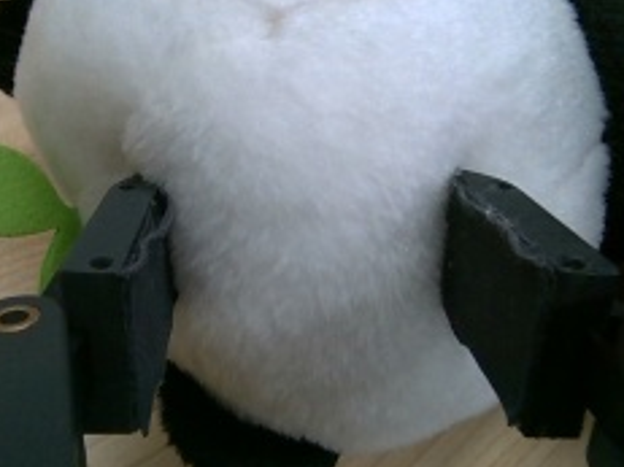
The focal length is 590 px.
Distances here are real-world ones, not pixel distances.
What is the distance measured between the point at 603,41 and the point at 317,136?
2.73 inches

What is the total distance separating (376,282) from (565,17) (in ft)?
0.192

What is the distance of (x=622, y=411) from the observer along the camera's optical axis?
0.219ft

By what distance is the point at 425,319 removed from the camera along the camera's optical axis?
98mm

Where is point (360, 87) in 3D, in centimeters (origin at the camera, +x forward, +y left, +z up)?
(9.0, -0.7, 2.2)

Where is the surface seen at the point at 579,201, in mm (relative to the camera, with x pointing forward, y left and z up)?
(110, -47, 6)

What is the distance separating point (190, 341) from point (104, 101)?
0.043 metres

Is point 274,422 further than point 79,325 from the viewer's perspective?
Yes

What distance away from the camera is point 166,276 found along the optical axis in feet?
0.289

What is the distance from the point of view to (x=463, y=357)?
0.338 ft

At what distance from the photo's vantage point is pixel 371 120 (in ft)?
0.296

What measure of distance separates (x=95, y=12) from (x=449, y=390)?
0.290ft

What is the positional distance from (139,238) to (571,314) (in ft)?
0.178

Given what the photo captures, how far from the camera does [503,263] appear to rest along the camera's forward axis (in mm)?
80

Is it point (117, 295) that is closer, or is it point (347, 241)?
point (117, 295)

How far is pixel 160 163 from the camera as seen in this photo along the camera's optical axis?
0.298 ft

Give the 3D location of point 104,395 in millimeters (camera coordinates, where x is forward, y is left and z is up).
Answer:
(75, 27, -21)

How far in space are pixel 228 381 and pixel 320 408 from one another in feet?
0.051

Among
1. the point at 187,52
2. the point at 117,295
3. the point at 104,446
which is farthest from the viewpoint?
the point at 104,446

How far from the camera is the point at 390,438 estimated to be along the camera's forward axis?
104mm

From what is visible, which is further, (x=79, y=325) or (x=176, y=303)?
(x=176, y=303)

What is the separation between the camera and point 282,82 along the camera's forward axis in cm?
8.9

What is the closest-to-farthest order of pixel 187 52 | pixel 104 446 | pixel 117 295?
1. pixel 117 295
2. pixel 187 52
3. pixel 104 446
